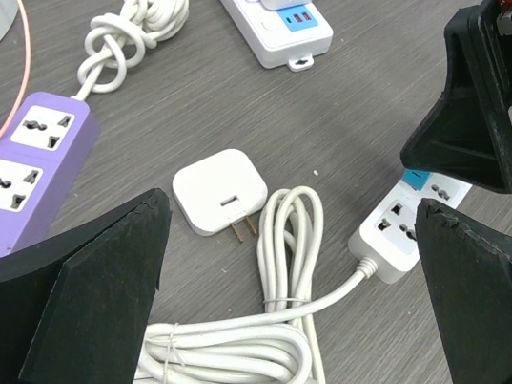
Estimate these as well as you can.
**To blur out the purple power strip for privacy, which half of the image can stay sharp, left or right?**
right

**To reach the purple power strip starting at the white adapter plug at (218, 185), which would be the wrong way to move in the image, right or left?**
right

